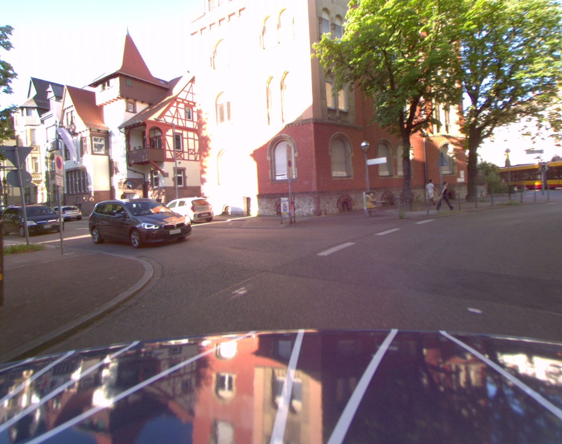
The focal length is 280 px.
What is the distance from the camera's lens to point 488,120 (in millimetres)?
16785

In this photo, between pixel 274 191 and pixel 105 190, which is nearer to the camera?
pixel 274 191

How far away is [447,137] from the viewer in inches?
800

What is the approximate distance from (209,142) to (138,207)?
10.3 metres

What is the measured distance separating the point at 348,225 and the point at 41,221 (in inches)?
619

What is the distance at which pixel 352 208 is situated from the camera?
54.2ft

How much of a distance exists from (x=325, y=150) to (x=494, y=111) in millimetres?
10811

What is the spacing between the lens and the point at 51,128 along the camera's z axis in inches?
1337

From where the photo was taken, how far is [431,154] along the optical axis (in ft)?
65.3

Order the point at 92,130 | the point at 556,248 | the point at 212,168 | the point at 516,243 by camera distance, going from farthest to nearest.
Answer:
the point at 92,130 → the point at 212,168 → the point at 516,243 → the point at 556,248

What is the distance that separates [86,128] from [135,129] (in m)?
5.05

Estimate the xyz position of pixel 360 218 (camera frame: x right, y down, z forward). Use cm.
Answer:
(417, -18, 1403)

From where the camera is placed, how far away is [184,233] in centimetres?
973

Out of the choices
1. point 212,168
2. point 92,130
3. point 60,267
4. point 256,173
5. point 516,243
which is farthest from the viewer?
point 92,130

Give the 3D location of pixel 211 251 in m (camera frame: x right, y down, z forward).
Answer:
(-2.00, 0.85, 8.51)

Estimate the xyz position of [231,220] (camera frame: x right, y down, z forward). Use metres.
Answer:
(-2.81, -0.11, 16.62)

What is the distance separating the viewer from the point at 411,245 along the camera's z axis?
296 inches

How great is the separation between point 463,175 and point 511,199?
3696 mm

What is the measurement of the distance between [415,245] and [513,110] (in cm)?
2055

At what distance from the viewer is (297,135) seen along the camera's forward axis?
1503 centimetres

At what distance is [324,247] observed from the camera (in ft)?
26.0

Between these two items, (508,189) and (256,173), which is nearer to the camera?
(256,173)

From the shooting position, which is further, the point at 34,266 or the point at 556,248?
the point at 34,266
